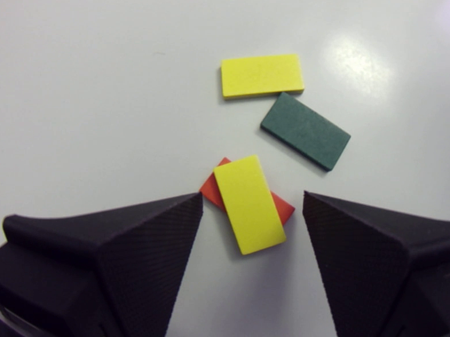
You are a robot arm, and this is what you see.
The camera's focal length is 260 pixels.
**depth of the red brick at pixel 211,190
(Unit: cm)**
12cm

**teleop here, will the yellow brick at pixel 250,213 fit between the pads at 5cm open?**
Yes

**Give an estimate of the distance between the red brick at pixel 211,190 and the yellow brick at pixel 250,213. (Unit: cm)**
2cm

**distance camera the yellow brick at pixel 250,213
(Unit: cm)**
11cm

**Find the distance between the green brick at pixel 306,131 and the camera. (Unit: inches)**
5in

